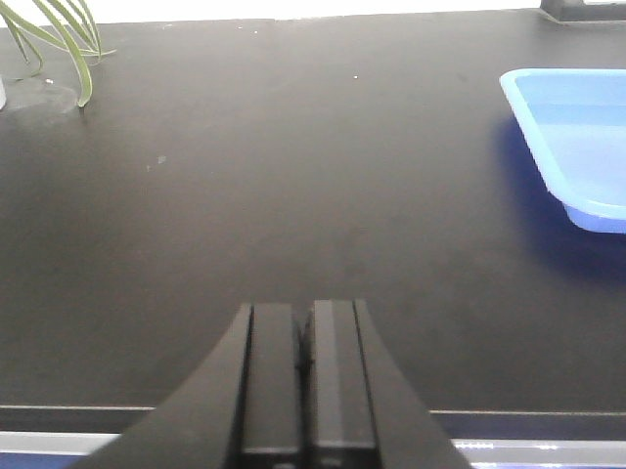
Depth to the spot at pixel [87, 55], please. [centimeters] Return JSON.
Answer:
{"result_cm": 69.4}
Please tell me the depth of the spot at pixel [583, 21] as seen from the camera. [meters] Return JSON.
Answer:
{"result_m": 0.735}
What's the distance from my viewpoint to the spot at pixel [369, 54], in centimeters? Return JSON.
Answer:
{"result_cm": 65.9}
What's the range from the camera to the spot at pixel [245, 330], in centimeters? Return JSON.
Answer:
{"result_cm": 10.3}
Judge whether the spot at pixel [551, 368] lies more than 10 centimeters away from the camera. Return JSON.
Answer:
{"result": true}
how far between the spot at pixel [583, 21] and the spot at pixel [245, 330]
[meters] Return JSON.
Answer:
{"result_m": 0.831}
